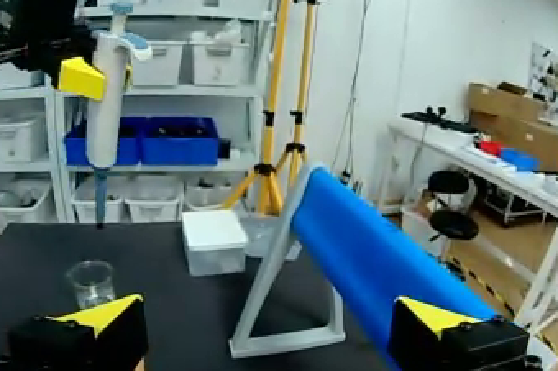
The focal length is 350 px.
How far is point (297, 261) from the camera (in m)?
0.650
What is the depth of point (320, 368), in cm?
41.1
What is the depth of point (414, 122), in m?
2.244
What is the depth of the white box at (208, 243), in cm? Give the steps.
True size ≈ 10.8 cm
Endpoints: (185, 245), (247, 241)
Size in the image = √((247 − 185)² + (245 − 241)²) = 62 px
Depth = focal length × true size ÷ size in the image = 350 × 10.8 ÷ 62 = 61.0 cm
